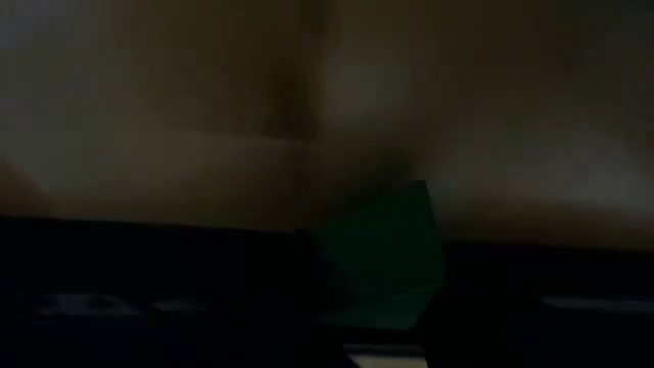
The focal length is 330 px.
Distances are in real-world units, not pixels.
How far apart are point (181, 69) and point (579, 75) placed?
95mm

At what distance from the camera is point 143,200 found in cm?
11.6

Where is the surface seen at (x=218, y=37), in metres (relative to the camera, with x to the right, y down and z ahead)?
(-0.024, -0.033, 0.072)

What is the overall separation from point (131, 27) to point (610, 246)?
180 millimetres

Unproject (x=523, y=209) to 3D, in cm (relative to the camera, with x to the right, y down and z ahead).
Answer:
(6.9, 0.8, 11.7)

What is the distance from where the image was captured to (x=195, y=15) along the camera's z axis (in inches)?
2.71

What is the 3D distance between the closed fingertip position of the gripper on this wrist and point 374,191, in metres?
0.02

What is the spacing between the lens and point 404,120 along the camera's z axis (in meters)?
0.09

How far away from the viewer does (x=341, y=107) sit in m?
0.09

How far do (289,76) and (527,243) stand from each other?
113 mm

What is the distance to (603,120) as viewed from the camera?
0.287ft

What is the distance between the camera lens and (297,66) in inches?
3.06

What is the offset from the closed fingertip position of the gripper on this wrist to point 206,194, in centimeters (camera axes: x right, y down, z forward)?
(-5.2, -1.7, 0.4)

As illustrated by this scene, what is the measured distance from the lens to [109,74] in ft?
0.26

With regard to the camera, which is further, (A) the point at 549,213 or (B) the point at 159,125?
(A) the point at 549,213

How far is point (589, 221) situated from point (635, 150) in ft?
0.12

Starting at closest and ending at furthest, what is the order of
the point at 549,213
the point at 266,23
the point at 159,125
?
the point at 266,23 < the point at 159,125 < the point at 549,213

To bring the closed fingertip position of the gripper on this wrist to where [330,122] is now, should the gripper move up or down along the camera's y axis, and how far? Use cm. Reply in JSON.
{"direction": "up", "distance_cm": 3.7}

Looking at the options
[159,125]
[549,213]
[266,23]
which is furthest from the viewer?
[549,213]

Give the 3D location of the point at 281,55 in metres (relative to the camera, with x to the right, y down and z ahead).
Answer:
(-0.011, -0.030, 0.076)

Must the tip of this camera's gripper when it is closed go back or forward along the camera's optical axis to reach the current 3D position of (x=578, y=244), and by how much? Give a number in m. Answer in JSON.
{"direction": "forward", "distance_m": 0.023}

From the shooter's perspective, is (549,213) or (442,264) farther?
(549,213)

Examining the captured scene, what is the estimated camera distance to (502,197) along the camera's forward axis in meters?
0.11

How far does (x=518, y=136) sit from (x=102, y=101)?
0.370 feet

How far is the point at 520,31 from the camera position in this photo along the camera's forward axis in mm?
71
